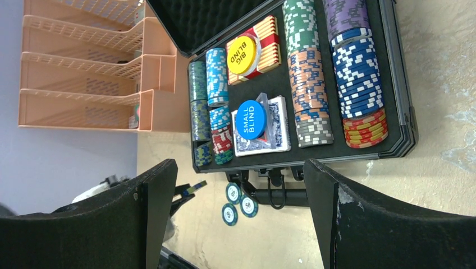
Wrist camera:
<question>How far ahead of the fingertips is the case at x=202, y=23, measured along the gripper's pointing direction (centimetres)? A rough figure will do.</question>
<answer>about 33 cm</answer>
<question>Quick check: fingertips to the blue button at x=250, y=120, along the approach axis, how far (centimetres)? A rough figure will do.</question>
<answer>about 13 cm</answer>
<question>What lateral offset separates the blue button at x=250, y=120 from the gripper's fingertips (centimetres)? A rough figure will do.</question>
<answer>right: 1 cm</answer>
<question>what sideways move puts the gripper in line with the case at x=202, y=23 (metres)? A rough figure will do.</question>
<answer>left: 0.07 m</answer>
